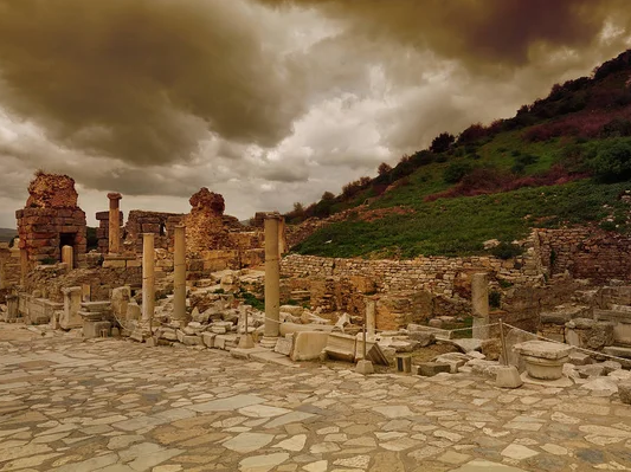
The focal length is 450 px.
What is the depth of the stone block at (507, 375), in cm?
555.9
